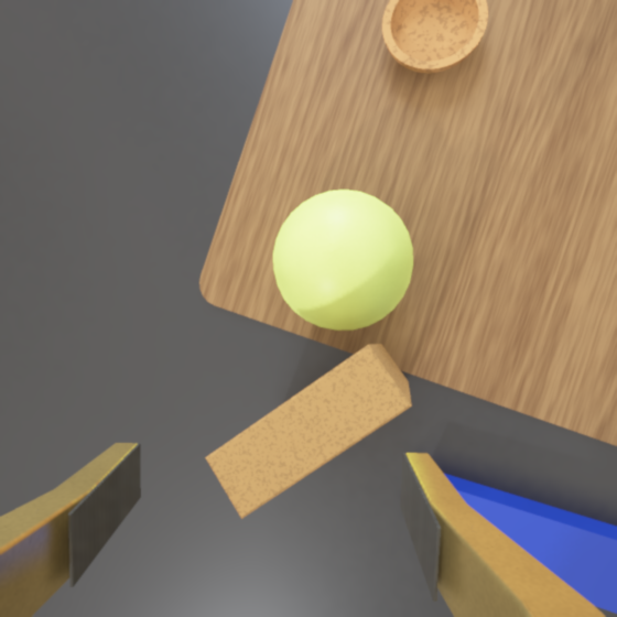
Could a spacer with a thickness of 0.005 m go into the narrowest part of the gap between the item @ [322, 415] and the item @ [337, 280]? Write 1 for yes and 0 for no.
1
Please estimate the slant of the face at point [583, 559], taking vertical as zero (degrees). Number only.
90
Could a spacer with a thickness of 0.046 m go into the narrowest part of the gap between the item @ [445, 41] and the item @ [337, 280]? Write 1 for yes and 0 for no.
1
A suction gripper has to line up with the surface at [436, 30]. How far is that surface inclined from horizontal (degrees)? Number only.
0
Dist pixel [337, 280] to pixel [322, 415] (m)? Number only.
0.063
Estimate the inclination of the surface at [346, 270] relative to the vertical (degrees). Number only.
68
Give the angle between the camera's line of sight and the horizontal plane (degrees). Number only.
77
